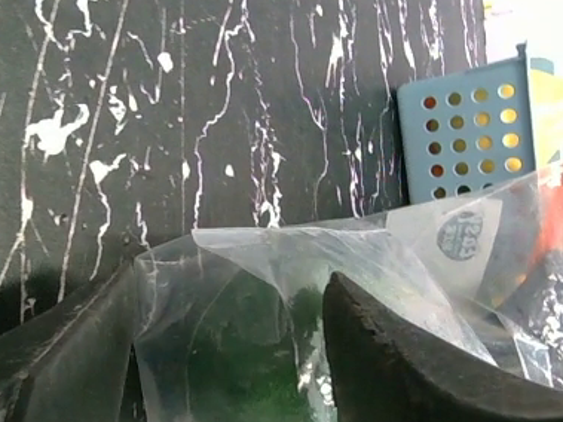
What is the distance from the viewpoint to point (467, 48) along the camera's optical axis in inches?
24.63

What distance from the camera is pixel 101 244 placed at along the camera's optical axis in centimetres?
15.9

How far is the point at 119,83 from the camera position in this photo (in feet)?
0.55

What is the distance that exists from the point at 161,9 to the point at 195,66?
0.91 inches

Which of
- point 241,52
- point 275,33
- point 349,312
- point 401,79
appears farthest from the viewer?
point 401,79

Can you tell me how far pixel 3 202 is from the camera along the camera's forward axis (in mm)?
132

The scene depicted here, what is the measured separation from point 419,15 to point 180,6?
32.0cm

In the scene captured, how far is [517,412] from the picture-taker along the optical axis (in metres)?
0.06

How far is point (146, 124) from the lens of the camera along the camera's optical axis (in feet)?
0.58

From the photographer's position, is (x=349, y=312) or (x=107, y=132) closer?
(x=349, y=312)

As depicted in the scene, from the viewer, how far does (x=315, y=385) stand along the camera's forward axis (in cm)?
15.0

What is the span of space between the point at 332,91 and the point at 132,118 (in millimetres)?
157

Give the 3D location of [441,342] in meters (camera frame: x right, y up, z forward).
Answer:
(0.026, -0.022, 0.098)

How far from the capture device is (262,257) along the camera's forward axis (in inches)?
6.66

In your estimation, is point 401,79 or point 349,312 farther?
point 401,79

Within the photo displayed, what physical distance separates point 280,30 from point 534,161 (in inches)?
7.27

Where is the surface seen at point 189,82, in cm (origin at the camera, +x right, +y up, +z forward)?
(-3.2, 4.4, 19.8)

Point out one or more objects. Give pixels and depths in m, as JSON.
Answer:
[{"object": "basket", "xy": [468, 140], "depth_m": 0.375}]
